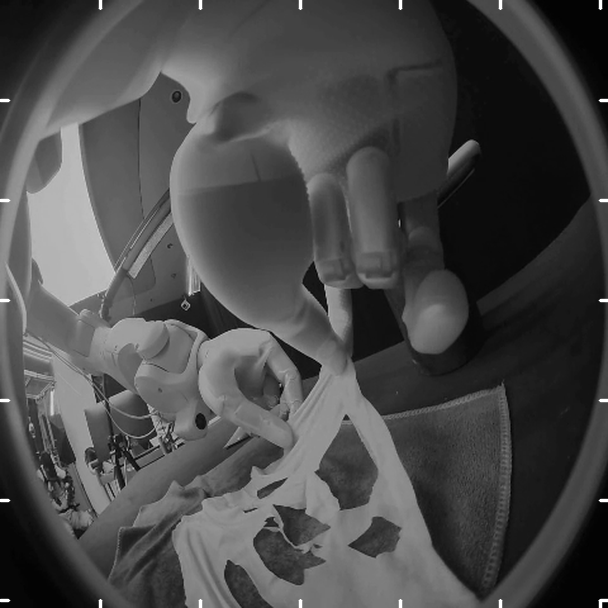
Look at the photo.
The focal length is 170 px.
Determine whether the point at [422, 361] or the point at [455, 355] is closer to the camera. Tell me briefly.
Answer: Looks like the point at [455, 355].
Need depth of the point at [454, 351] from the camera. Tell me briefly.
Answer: The point at [454, 351] sits about 4.6 inches away.
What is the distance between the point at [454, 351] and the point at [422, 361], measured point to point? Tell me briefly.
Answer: I'd say 1.4 inches.
